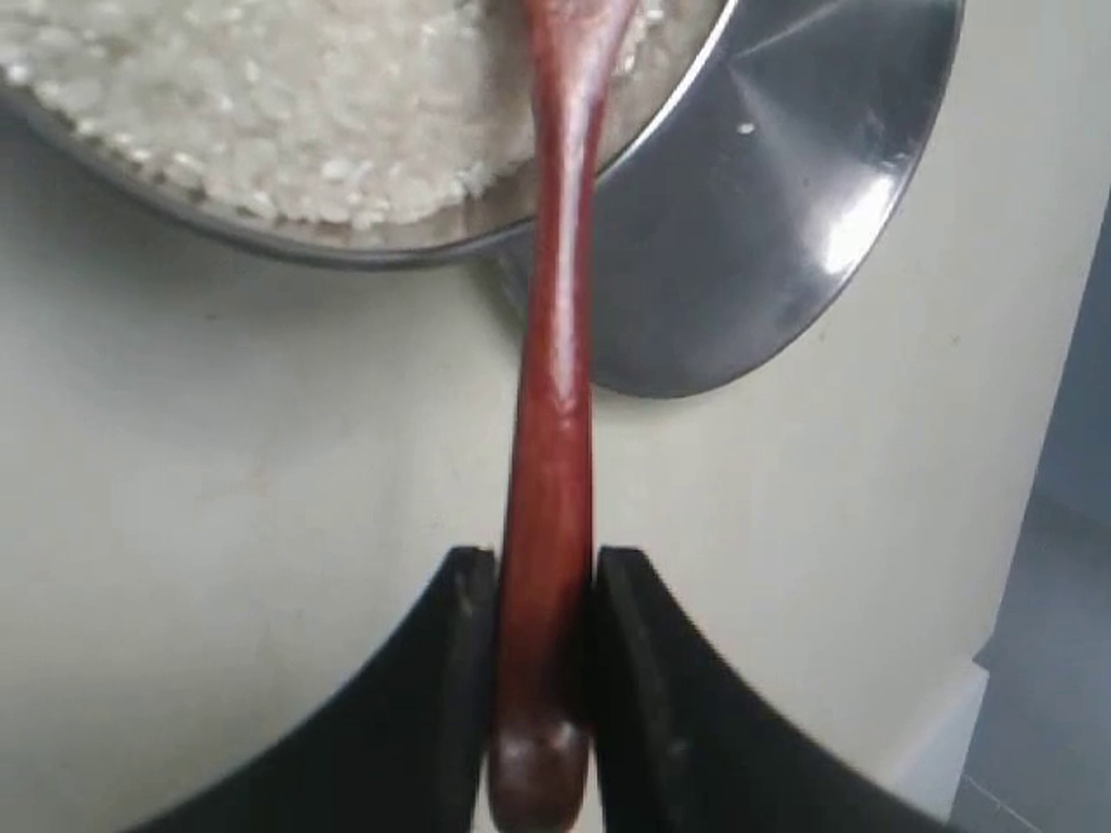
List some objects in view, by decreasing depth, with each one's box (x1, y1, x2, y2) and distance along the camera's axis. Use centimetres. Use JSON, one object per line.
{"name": "dark metal bowl", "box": [592, 0, 963, 397], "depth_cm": 27.8}
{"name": "white rice", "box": [0, 0, 533, 229], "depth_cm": 11.7}

